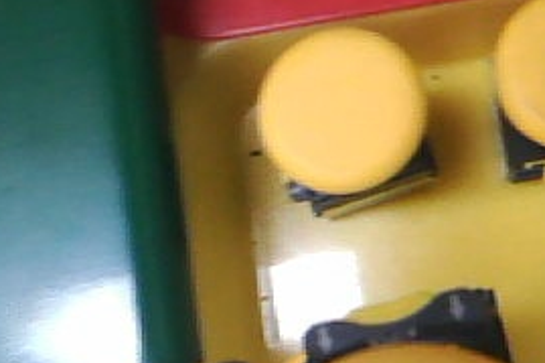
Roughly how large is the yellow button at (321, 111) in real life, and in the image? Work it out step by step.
Physical span ≈ 3.8 cm
Edge pixels: (260, 111), (426, 111)
Apparent span = 426 − 260 = 166 px
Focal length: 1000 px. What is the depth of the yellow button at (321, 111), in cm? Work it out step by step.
Distance from the camera = focal length × physical span ÷ apparent span = 1000 × 3.8 ÷ 166 = 22.9 cm
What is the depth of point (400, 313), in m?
0.110
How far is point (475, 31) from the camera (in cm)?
28.9
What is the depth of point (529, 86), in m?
0.227
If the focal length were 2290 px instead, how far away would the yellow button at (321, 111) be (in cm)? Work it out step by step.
Distance from the camera = focal length × physical span ÷ apparent span = 2290 × 3.8 ÷ 166 = 52.4 cm
